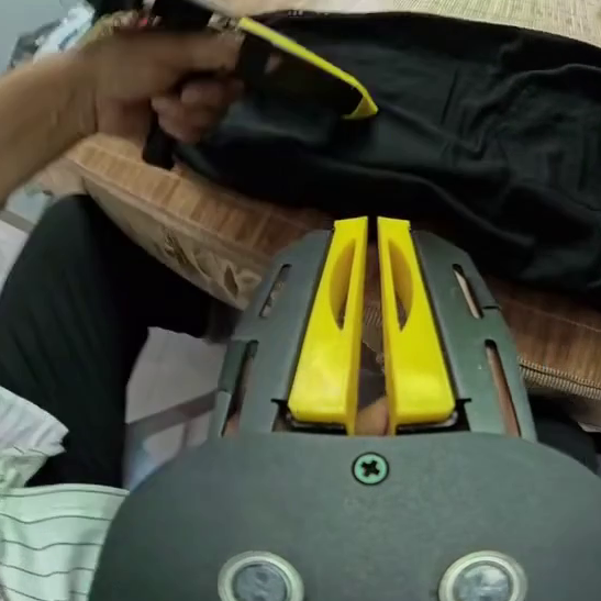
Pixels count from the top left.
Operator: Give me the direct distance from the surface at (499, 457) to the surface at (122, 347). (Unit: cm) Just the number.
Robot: 48.1
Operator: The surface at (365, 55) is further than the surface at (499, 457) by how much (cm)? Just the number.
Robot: 19.7
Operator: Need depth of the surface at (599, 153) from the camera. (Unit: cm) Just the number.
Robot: 13.8
